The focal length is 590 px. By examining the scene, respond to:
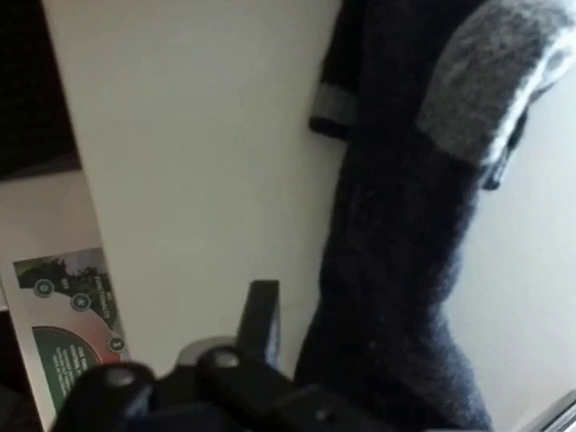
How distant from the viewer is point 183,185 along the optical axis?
0.712ft

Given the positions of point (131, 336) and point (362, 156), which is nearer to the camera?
point (362, 156)

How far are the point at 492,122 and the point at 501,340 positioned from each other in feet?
0.47

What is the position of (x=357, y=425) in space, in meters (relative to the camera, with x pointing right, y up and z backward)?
(0.010, -0.031, -0.087)

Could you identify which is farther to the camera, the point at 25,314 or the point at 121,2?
the point at 25,314

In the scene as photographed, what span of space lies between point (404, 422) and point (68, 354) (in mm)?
271

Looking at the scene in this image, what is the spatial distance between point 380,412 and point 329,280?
2.04 inches

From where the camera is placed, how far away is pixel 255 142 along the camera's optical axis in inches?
8.45

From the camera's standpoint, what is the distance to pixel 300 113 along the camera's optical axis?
0.21 meters

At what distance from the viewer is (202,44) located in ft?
0.68

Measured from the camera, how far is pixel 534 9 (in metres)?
0.12

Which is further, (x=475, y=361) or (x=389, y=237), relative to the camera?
(x=475, y=361)

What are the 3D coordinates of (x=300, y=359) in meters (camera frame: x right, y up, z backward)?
(0.005, -0.054, -0.222)

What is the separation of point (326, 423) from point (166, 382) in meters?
0.04

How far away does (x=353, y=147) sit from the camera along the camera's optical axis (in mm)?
184

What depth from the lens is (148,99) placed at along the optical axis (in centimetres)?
21.0

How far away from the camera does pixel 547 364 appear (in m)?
0.24
